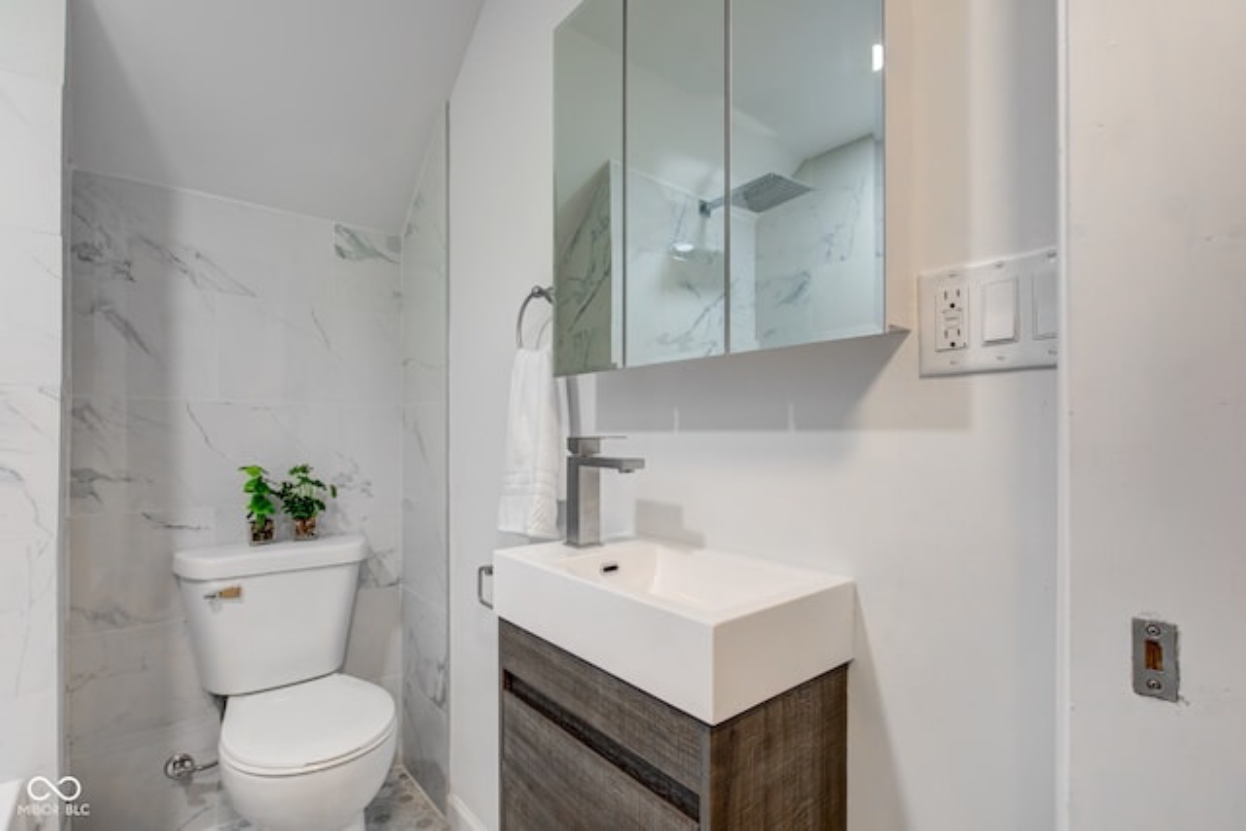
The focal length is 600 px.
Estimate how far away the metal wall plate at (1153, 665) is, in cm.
51.0
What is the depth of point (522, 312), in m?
1.451
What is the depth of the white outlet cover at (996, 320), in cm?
72.9
